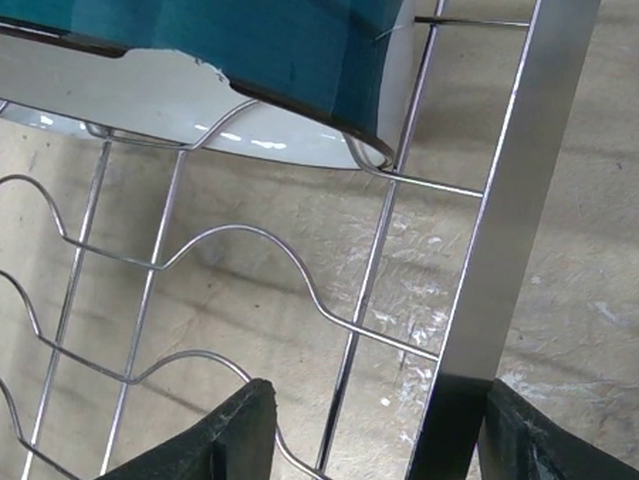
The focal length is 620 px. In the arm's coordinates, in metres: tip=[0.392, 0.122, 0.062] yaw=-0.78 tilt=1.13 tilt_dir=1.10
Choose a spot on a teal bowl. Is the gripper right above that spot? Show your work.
Teal bowl: at (246, 39)
Where the gripper would land: (462, 395)
Error right in the image ≈ 0.014 m (measured in the arm's xy plane; from this camera angle, the point appears left of the landing spot)
Error up in the image ≈ 0.054 m
Image right, in the arm's axes = (cos(yaw), sin(yaw)) = (cos(-0.78), sin(-0.78)) = (0.711, -0.703)
Image up, in the arm's axes = (-sin(yaw), cos(yaw)) = (0.703, 0.711)
Move = error right × image right + error up × image up = 0.014 × (0.711, -0.703) + 0.054 × (0.703, 0.711) = (0.048, 0.029) m
Target = tip + move = (0.392, 0.122) + (0.048, 0.029) = (0.440, 0.151) m
Distance to move = √(0.048² + 0.029²) = 0.056 m
Lined up (within 0.02 m)? 0.056 ≥ 0.02, so no
